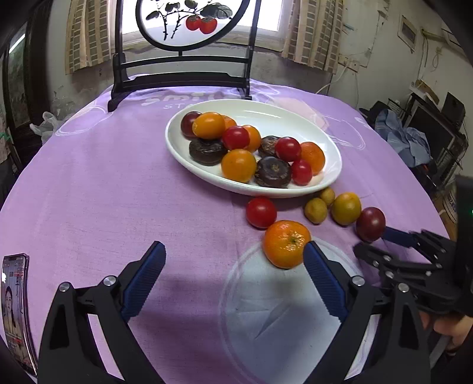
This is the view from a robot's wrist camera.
the red tomato located at <262, 214> span across (cm): 2.9
the red tomato located at <262, 214>–the white plate located at <273, 120> distance (cm): 22.8
front-most of the white plate located at <273, 120>, the red tomato located at <262, 214>: red tomato
